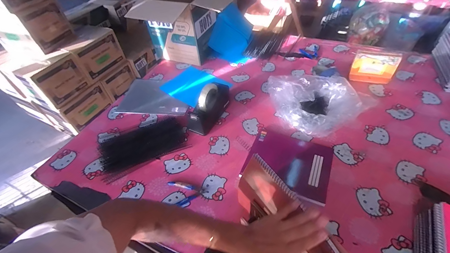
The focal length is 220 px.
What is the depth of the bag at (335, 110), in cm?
81.5
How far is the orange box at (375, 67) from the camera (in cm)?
92.1
